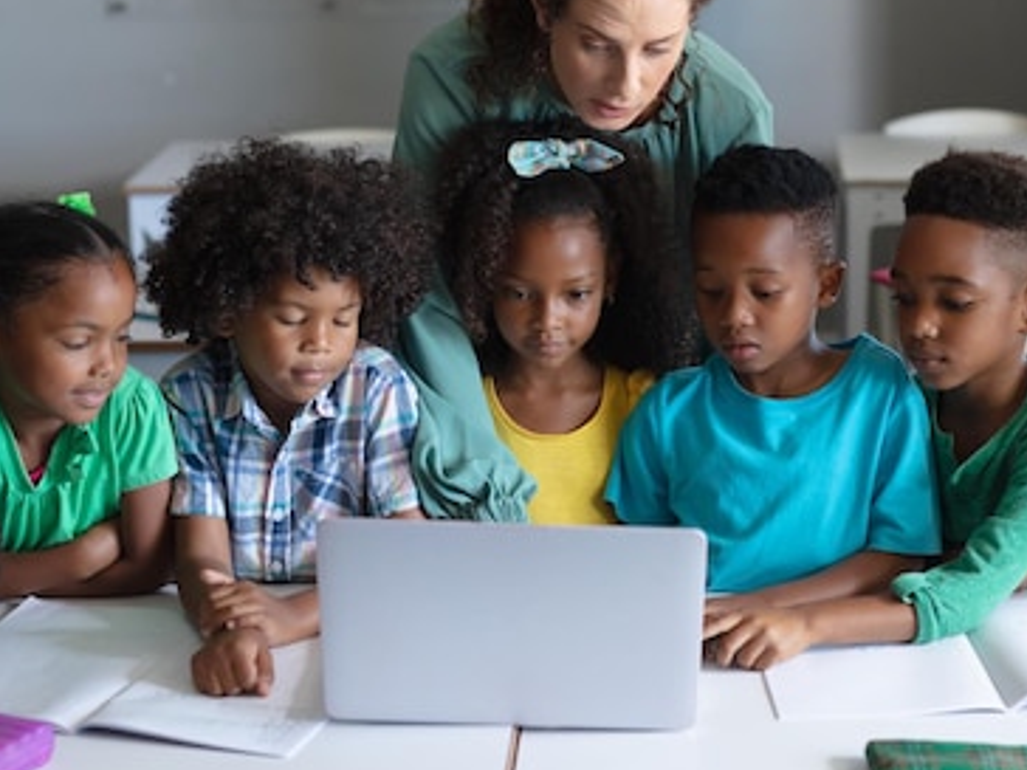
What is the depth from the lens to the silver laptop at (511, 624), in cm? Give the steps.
Edges: (320, 619), (702, 631)
Real size across the line of sight ~ 30.8 cm
Size in pixels = sqrt((702 - 320)**2 + (631 - 619)**2) = 382 px
Focal length ~ 2010 px
Depth = focal length * real size / size in pixels = 2010 * 30.8 / 382 = 162.1 cm
